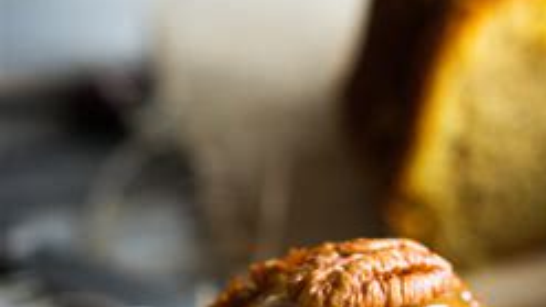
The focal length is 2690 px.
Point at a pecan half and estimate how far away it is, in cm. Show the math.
Position in the image: (357, 277)
Edge pixels: (253, 281), (456, 274)
Size in pixels = √((456 − 253)² + (281 − 274)²) = 203 px
Real size ≈ 3.6 cm
Distance = focal length × real size ÷ size in pixels = 2690 × 3.6 ÷ 203 = 47.7 cm
